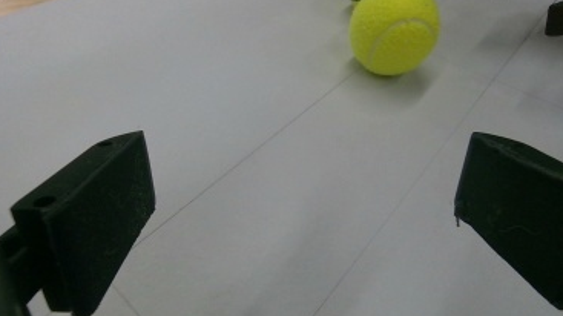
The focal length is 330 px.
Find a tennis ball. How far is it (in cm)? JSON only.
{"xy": [395, 17], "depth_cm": 22.6}
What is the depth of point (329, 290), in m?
0.156
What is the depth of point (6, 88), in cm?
23.5
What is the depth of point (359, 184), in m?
0.198
